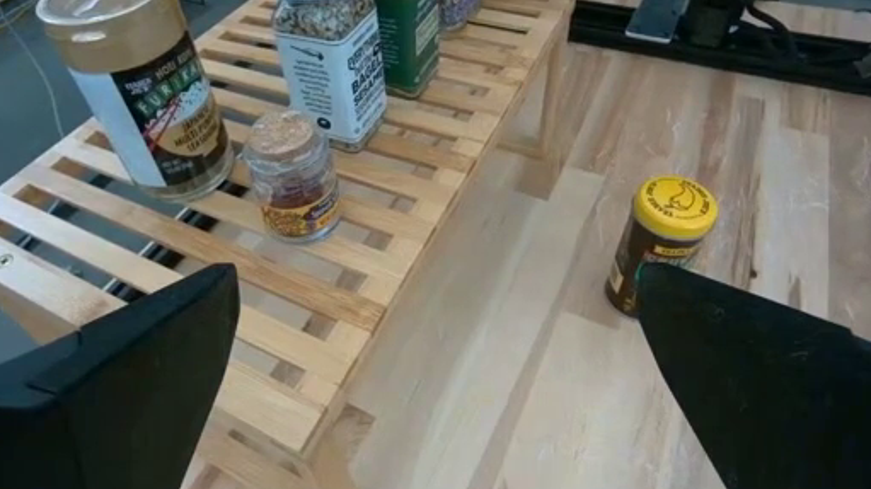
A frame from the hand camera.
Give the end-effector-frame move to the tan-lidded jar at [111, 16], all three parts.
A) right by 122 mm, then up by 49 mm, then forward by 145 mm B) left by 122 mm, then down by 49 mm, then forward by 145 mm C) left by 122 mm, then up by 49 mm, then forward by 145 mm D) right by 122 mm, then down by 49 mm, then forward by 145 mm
C
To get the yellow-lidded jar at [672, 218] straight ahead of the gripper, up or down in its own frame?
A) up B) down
B
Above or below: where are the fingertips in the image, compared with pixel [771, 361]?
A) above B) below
A
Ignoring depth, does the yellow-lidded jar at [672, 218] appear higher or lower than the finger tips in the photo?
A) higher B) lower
A
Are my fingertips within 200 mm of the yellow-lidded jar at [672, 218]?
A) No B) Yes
A
